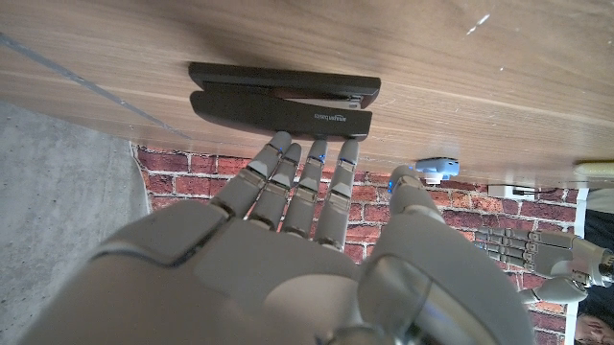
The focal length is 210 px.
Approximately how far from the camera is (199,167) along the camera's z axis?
30.41 inches

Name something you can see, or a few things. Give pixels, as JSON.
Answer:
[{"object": "black stapler", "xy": [281, 101]}]

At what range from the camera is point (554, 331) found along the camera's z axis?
1.019 meters

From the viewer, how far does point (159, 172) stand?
75.4 cm
